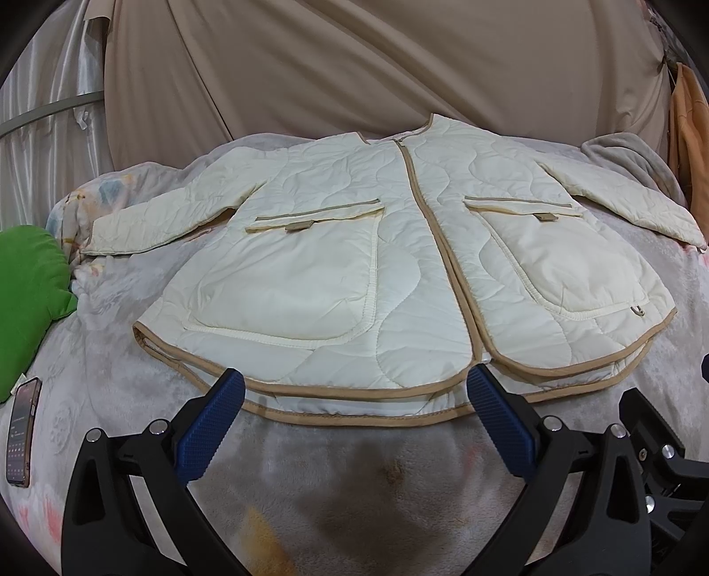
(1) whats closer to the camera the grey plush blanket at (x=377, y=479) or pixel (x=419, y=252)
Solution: grey plush blanket at (x=377, y=479)
